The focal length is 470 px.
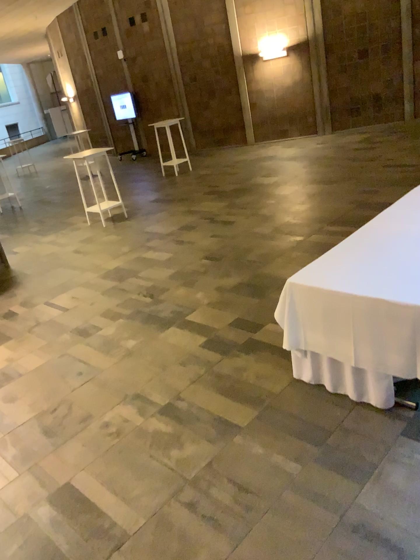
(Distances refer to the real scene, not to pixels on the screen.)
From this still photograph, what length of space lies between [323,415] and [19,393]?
2.29 meters

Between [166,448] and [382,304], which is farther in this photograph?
[166,448]

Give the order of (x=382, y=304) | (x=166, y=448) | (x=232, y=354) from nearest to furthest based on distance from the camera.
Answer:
(x=382, y=304) → (x=166, y=448) → (x=232, y=354)

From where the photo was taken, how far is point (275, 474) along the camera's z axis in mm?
2426

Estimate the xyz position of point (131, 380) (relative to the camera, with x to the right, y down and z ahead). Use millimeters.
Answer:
(-578, 794, 3479)

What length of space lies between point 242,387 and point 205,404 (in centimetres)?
28

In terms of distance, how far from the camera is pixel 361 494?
222 cm

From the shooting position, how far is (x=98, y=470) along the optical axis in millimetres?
2689

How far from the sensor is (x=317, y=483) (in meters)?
2.33

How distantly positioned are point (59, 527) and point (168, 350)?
162 centimetres

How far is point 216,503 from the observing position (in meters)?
2.34

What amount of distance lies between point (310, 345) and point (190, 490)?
109 cm

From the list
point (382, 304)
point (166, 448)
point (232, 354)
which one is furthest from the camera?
point (232, 354)

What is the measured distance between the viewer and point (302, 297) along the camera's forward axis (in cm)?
276

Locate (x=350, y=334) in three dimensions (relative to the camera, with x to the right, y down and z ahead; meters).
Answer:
(0.80, 0.34, 2.64)

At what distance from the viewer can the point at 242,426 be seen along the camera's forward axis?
2.80 meters

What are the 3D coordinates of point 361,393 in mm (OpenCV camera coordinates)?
(902, 712, 2777)

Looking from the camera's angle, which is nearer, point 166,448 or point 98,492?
point 98,492

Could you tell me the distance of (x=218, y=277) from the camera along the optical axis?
4.88 m

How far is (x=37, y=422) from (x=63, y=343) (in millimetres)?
1101

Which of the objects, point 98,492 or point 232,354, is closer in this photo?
point 98,492

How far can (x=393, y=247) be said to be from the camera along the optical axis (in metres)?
2.98

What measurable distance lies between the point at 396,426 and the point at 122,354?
7.12ft
